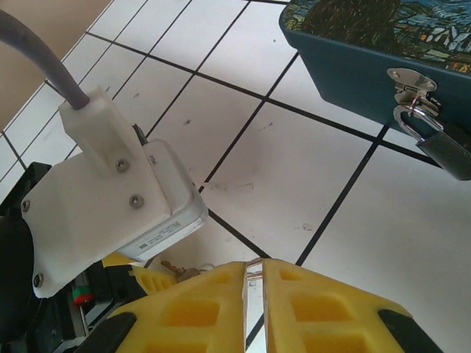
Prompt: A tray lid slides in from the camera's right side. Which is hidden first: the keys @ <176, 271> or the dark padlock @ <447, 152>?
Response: The dark padlock

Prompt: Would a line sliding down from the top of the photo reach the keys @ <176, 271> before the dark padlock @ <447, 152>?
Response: No

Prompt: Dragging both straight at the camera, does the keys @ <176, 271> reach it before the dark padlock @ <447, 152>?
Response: No

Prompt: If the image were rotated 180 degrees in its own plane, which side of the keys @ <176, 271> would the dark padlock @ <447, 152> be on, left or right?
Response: Left

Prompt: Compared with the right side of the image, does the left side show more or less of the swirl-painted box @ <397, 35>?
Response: Less

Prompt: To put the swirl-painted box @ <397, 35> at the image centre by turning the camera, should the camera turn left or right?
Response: Right

